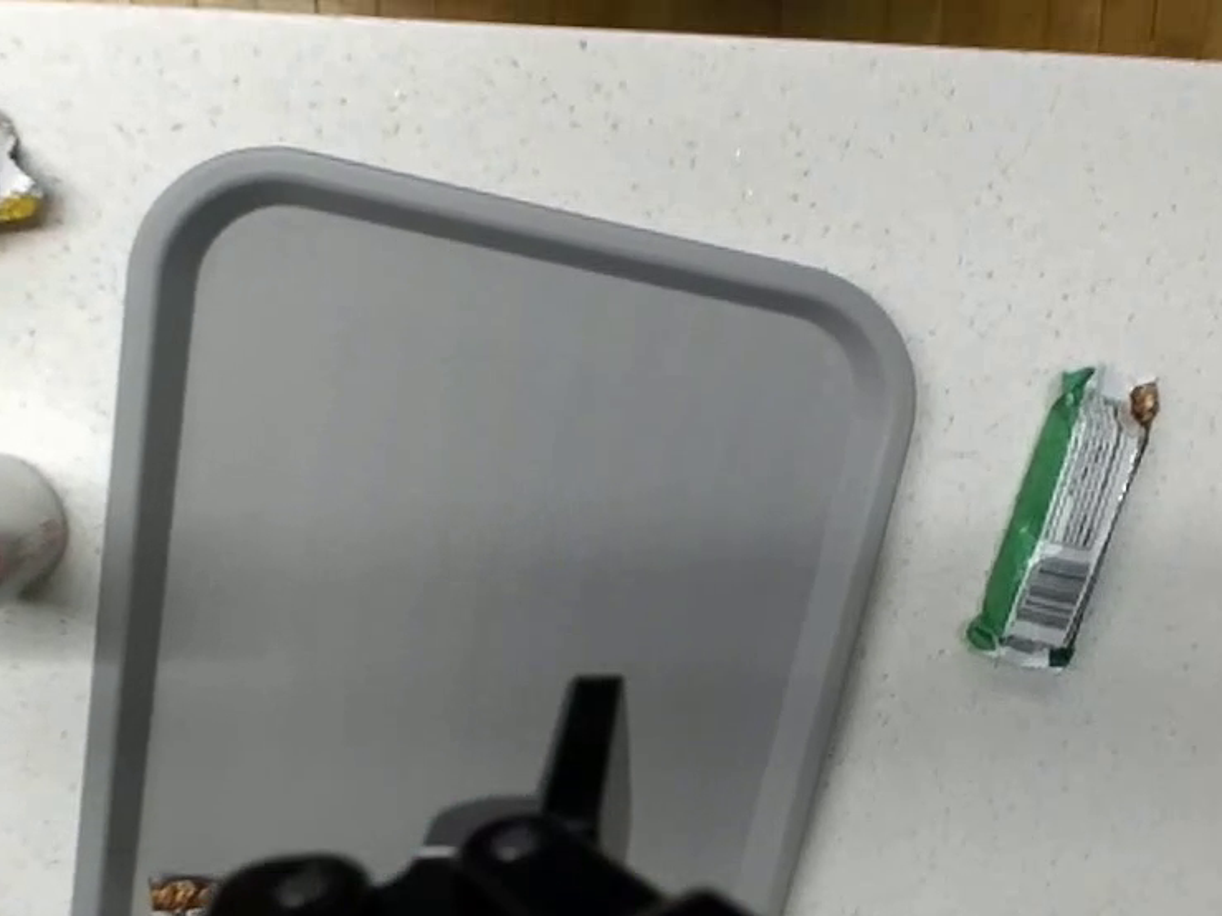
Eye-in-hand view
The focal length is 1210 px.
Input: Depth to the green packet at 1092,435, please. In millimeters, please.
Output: Estimated at 502 mm.
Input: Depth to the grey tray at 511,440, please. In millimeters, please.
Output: Estimated at 492 mm.
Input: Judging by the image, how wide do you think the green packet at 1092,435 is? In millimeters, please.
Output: roughly 42 mm
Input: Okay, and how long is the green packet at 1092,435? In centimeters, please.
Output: Roughly 13.1 cm at its longest.
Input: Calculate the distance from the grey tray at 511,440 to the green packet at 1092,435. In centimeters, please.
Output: About 24.0 cm, straight-line.
